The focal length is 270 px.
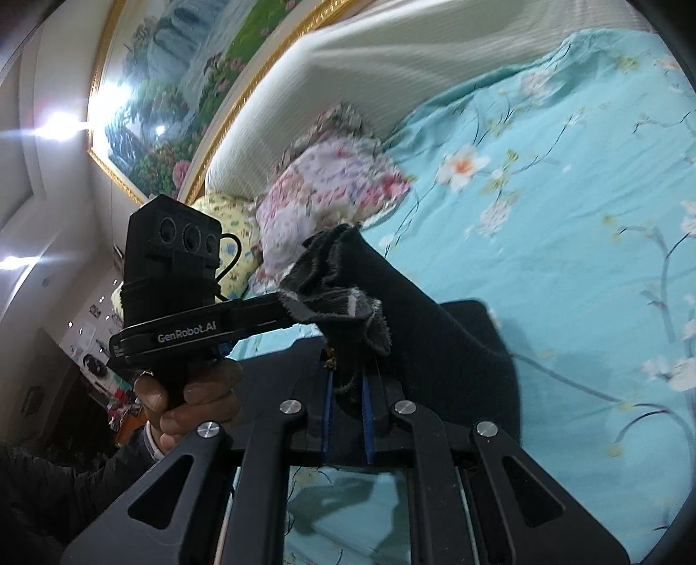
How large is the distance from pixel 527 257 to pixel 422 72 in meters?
0.444

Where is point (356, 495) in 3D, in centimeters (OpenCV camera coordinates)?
(0.9, 17.1, 17.0)

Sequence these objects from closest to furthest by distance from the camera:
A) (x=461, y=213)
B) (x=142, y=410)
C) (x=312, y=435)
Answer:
(x=312, y=435)
(x=461, y=213)
(x=142, y=410)

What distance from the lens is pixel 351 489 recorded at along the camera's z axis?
0.178 metres

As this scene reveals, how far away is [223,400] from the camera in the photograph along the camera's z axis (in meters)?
0.149

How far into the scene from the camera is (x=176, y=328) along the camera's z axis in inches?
4.39

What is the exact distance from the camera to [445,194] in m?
0.374

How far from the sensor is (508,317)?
188mm

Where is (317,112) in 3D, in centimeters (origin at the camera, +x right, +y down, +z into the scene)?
(-6.4, -39.3, 50.9)

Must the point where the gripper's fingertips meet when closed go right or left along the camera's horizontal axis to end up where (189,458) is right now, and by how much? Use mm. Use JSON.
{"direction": "left", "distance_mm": 44}

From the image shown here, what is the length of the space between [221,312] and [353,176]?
1.494ft

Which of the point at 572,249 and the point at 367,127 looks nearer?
the point at 572,249

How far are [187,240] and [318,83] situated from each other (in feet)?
1.687

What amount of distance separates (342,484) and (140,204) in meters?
1.848

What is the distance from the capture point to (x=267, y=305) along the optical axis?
13.0 centimetres

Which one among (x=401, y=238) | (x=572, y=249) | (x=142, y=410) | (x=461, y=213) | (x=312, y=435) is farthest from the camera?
(x=142, y=410)

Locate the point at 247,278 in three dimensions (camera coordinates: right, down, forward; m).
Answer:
(-0.278, -0.024, 0.724)

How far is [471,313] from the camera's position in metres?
0.208

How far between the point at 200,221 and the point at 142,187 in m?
1.619

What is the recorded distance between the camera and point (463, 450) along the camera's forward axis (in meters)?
0.061

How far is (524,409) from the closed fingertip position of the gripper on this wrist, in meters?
0.123

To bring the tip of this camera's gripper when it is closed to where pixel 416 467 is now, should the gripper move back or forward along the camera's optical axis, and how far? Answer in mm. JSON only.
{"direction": "back", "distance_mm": 76}

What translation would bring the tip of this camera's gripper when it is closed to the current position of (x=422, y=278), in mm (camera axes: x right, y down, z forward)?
(88, -46, 172)

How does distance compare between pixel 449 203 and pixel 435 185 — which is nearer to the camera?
pixel 449 203

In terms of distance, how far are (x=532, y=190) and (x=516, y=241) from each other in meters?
0.079

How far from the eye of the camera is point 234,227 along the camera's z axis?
74.3 cm

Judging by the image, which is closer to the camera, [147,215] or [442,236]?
[147,215]
